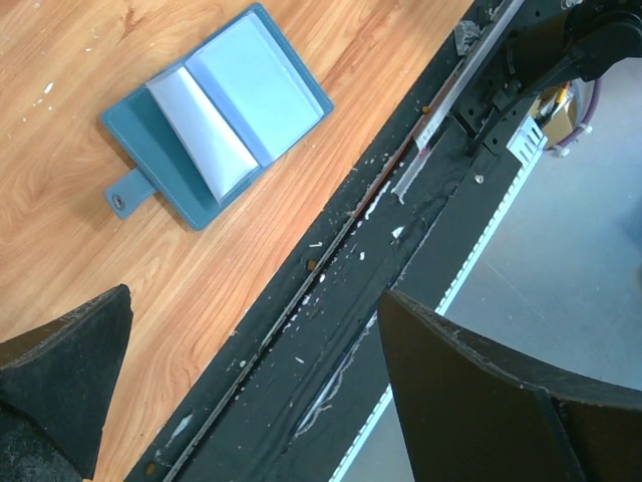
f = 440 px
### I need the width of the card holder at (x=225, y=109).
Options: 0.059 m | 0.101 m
0.101 m

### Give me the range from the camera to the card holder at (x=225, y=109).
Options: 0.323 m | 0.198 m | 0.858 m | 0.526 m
0.323 m

